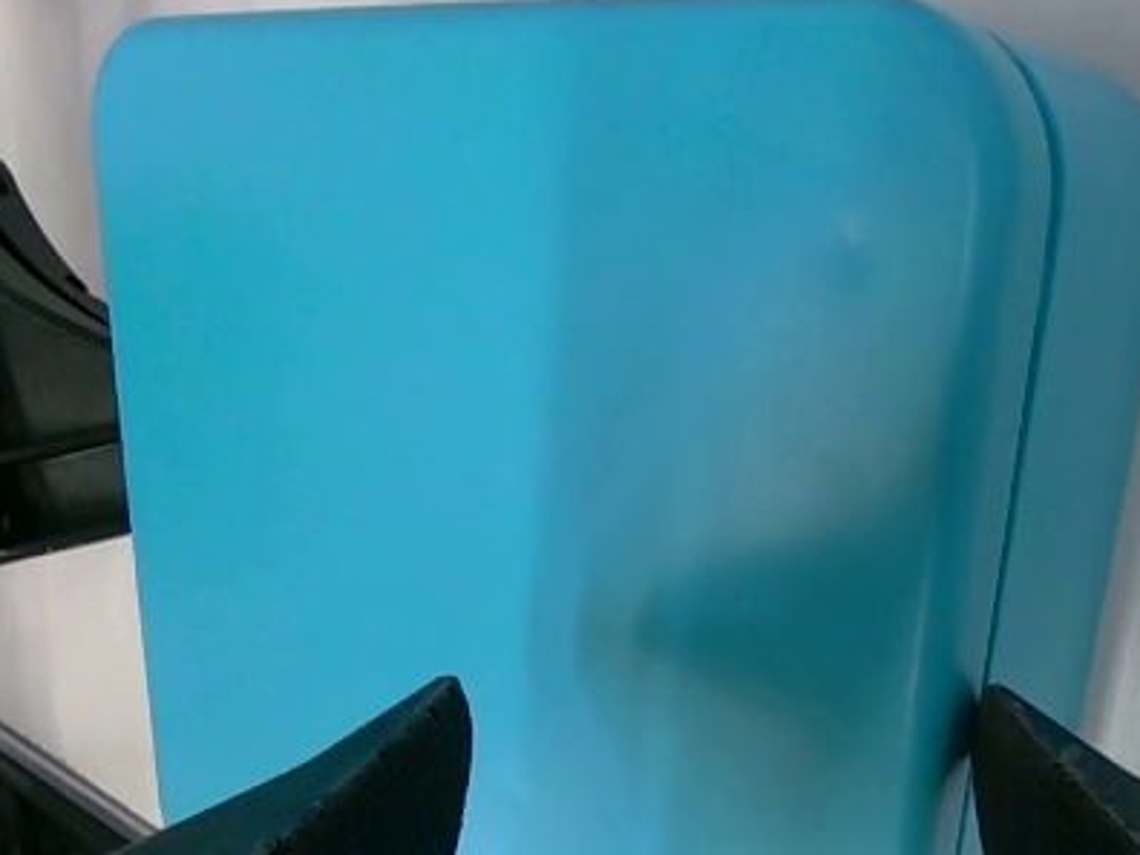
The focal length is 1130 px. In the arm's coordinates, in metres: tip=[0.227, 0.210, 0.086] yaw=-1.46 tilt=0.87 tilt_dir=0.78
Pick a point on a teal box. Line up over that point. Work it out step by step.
Teal box: pixel (649, 369)
Spot straight below the gripper: (717, 713)
Error right in the image ≈ -0.013 m
Error up in the image ≈ 0.044 m
Image right, in the arm's axes = (cos(yaw), sin(yaw)) = (cos(-1.46), sin(-1.46)) = (0.111, -0.994)
Image up, in the arm's axes = (-sin(yaw), cos(yaw)) = (0.994, 0.111)
Move = error right × image right + error up × image up = -0.013 × (0.111, -0.994) + 0.044 × (0.994, 0.111) = (0.042, 0.018) m
Goal = tip + move = (0.227, 0.210) + (0.042, 0.018) = (0.269, 0.228) m
Length of the move = √(0.042² + 0.018²) = 0.046 m
Lined up before the move (within 0.02 m)? 0.046 ≥ 0.02, so no
